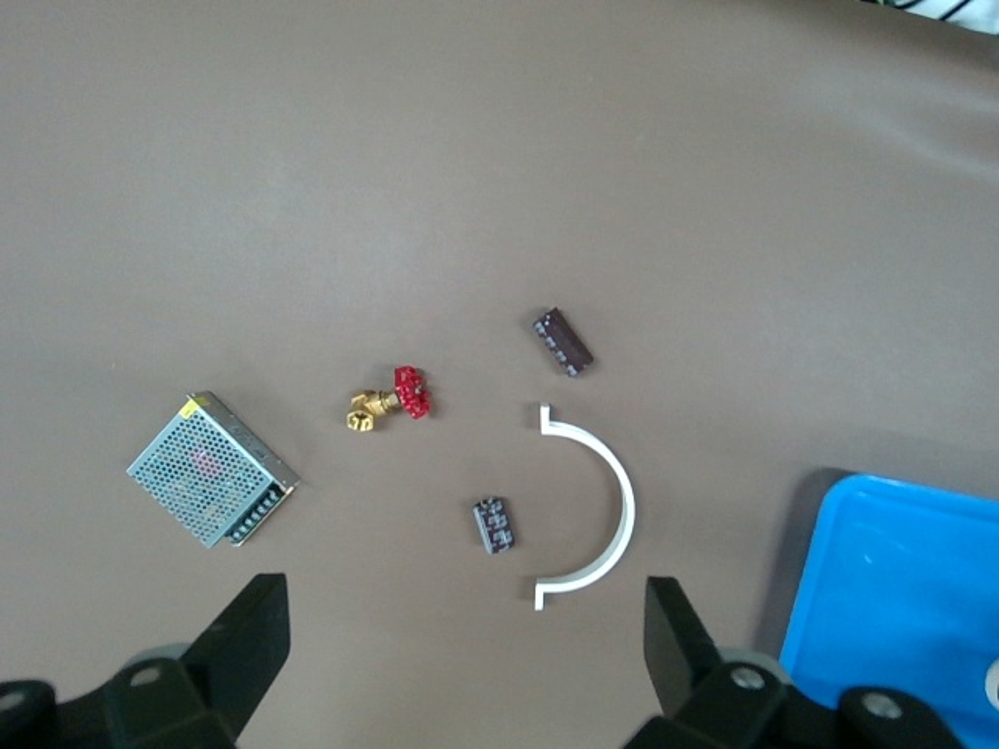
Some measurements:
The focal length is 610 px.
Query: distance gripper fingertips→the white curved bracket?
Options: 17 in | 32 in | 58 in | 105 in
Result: 17 in
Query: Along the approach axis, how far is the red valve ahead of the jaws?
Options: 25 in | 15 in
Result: 15 in
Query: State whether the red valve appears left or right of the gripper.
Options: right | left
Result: left
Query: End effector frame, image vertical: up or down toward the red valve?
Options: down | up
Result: up
